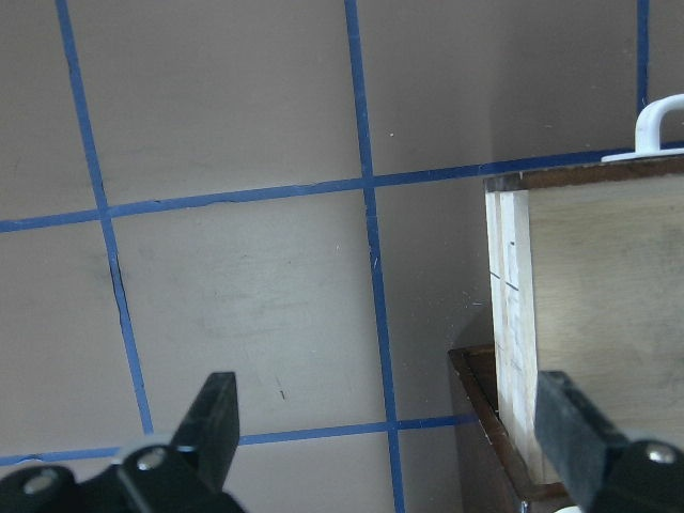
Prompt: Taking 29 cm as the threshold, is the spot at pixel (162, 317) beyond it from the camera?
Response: Yes

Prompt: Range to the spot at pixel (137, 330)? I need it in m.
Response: Depth: 0.464 m.

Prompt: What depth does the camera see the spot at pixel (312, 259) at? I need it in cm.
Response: Depth: 45.0 cm.

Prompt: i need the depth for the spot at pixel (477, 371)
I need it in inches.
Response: Its depth is about 16.5 in.

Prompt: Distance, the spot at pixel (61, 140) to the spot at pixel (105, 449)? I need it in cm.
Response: Best guess: 29.5 cm.

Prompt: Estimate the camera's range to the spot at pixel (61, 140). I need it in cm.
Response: Somewhere near 43.1 cm.

